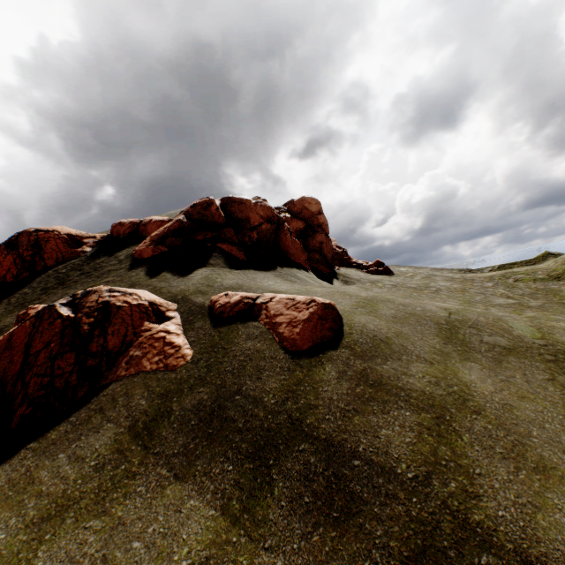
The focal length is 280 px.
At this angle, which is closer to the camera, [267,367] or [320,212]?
[267,367]

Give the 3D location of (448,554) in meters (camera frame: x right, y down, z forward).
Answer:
(2.62, 4.29, 4.45)

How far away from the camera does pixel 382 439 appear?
241 inches

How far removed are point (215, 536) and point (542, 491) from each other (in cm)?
613

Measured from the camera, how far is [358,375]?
7.71 m

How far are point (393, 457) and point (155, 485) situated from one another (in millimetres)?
4955

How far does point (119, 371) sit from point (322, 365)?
20.6ft

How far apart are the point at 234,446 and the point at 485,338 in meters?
10.4

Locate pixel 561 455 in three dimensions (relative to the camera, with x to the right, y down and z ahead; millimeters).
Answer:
(6108, 3785, 6195)

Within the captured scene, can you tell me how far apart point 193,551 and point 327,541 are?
2.28 meters

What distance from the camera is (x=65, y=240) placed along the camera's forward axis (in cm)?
1927

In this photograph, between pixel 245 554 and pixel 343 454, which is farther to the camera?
pixel 343 454

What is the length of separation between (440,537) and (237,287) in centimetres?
1012

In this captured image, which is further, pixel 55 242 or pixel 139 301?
pixel 55 242

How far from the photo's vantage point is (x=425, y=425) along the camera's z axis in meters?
6.48

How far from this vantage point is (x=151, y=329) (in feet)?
32.7

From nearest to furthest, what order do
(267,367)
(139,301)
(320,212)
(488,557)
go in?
1. (488,557)
2. (267,367)
3. (139,301)
4. (320,212)

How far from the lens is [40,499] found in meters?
5.83

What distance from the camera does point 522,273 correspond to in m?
39.8

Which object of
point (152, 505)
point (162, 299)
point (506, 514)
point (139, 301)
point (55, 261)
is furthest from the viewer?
point (55, 261)

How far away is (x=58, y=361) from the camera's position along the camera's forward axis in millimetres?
8547

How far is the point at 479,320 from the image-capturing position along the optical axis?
12695mm

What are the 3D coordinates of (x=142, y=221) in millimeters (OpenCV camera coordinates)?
(-9984, -4378, 20156)
